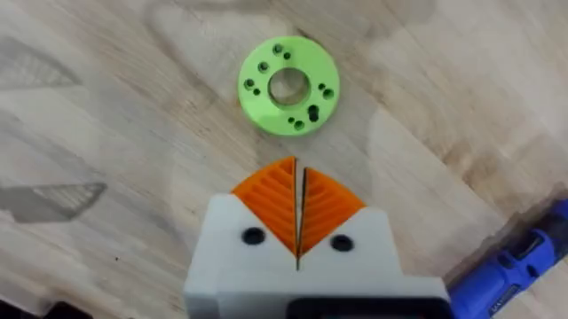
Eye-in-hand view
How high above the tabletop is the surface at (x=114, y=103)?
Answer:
0 cm
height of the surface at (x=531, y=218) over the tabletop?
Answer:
0 cm
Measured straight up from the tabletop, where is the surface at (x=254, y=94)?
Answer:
2 cm
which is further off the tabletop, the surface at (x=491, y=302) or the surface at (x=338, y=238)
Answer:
the surface at (x=338, y=238)
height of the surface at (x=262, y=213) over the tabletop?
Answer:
19 cm
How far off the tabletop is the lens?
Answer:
30 cm
